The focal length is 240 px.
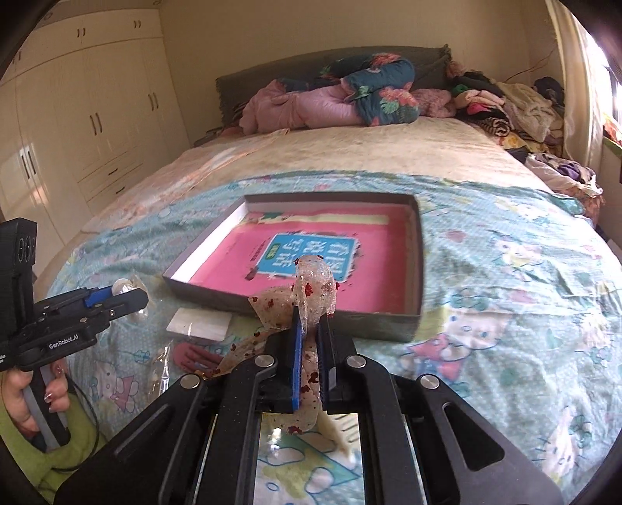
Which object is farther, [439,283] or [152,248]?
[152,248]

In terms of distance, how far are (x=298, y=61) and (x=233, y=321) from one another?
220.9 cm

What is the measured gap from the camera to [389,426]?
44 millimetres

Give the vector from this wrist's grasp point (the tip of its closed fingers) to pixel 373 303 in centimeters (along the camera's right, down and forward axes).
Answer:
(6.5, 1.3, 10.3)

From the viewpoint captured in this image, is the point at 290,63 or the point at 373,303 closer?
the point at 373,303

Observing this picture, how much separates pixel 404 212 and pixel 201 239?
311 millimetres

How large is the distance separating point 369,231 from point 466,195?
9.16 inches

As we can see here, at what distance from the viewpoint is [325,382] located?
6.7cm

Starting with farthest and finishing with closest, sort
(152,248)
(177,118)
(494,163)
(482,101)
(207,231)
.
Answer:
(177,118)
(482,101)
(494,163)
(152,248)
(207,231)

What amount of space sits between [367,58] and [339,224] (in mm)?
1388

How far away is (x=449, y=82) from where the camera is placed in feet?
4.056

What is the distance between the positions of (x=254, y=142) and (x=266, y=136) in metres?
0.129

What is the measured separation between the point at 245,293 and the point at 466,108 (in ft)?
5.666

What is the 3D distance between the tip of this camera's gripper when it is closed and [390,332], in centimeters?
9.3

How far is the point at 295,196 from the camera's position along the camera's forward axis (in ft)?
1.311

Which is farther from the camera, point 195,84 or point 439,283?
point 195,84

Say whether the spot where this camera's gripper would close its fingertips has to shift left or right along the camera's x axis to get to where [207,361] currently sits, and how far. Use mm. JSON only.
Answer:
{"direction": "left", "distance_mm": 101}

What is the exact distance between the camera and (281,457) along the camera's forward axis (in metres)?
0.132

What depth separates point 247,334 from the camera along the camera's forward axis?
0.750 feet

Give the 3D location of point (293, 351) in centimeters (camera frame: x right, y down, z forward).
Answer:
(-0.5, 3.4, 7.9)

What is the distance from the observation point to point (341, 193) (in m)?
0.369

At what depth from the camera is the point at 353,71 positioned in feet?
3.813

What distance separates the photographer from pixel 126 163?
5.659ft

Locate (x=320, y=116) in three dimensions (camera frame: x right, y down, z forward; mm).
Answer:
(65, -725, 1097)

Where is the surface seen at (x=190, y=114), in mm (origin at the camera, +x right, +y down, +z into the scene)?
(-1425, -1702, 2251)

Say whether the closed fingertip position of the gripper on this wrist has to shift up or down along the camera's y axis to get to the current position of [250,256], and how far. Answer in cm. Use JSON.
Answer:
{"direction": "up", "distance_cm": 3.4}

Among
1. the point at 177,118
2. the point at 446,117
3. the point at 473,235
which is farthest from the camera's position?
the point at 177,118
